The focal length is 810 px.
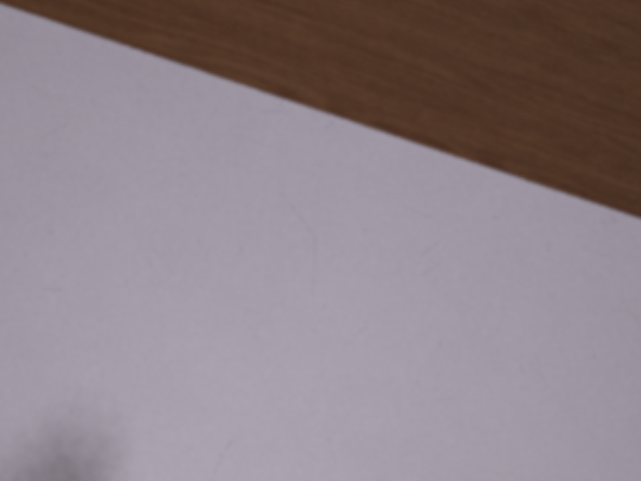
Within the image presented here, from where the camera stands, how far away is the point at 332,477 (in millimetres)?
403

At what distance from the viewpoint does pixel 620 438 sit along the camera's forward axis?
47.8cm

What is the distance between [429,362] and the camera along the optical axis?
445 mm

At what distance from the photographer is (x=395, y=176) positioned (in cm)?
47.1

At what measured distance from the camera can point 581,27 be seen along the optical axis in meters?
1.612

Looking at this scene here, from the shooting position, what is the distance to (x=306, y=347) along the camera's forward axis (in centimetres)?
41.8

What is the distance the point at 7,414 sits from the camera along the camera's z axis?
348 mm

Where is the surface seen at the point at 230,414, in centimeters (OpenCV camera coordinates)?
(-4.4, 8.5, 39.1)

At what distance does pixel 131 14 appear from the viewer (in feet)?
4.097

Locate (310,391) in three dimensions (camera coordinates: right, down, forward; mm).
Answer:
(-6, 76, 412)

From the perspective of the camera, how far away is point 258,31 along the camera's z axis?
4.370 ft
